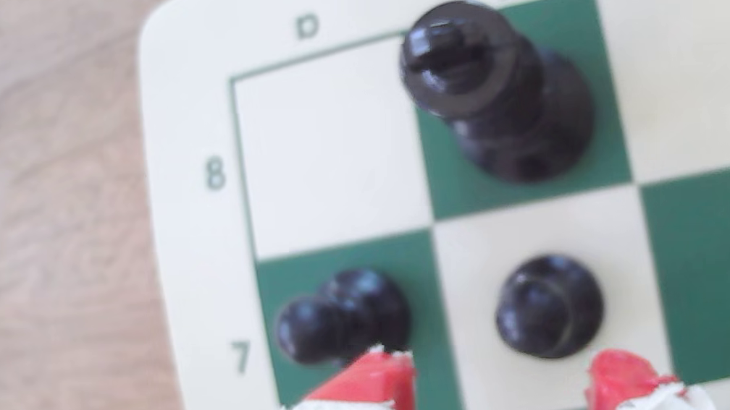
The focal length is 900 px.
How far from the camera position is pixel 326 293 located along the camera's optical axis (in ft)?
0.531

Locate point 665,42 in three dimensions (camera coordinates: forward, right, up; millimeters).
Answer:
(152, 53, 30)

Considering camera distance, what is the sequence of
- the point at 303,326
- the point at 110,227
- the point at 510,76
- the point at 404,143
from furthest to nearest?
1. the point at 110,227
2. the point at 404,143
3. the point at 303,326
4. the point at 510,76

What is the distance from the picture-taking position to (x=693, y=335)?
148mm

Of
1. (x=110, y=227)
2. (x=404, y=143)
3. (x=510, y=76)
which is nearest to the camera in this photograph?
(x=510, y=76)

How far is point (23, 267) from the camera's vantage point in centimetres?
19.9

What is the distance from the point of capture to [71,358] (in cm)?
19.3

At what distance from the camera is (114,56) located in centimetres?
19.3

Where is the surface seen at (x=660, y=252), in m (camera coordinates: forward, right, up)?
(0.151, 0.051, -0.008)

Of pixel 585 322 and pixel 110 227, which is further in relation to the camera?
pixel 110 227

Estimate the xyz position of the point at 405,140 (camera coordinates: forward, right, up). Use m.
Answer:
(0.168, 0.007, 0.012)

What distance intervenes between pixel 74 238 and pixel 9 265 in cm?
2.4

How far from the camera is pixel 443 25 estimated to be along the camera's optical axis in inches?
4.08

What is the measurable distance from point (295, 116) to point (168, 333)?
0.053m

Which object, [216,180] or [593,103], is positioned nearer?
[593,103]

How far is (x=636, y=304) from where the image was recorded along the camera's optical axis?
15.1cm

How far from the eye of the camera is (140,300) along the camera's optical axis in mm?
186

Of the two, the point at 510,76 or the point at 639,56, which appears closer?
the point at 510,76

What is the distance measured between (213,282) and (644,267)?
8.5cm

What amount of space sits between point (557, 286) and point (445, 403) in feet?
0.108

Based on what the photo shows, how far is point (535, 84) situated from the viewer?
122mm

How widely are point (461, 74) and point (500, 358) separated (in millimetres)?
67

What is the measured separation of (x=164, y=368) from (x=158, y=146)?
0.155 ft
